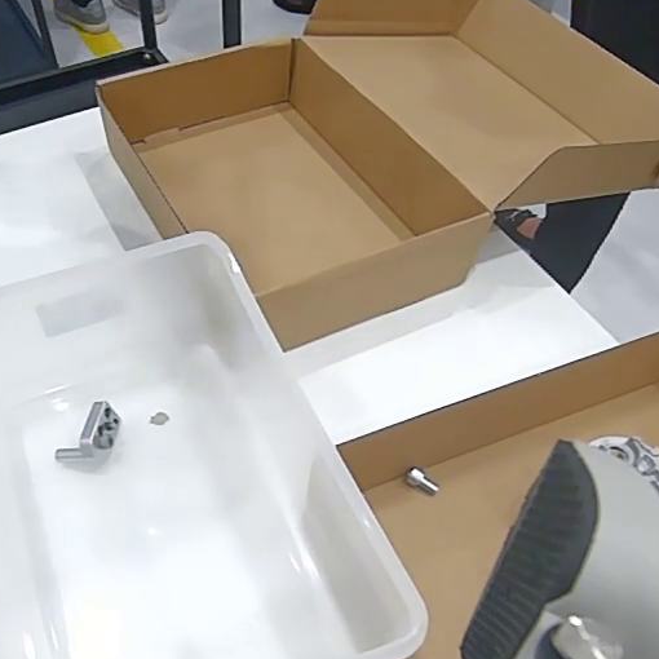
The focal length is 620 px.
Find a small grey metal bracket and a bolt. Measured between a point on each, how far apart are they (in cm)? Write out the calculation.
Small grey metal bracket: at (88, 433), depth: about 43.1 cm
Bolt: at (420, 480), depth: about 42.1 cm
Offset in the image plane: about 23.0 cm
Depth offset = 43.1 - 42.1 = 1.0 cm
Total distance = sqrt(offset in the image plane^2 + depth offset^2) = sqrt(23.0^2 + 1.0^2) = 23.0 cm
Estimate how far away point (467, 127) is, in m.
0.552
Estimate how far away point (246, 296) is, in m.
0.382
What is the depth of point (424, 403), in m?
0.466
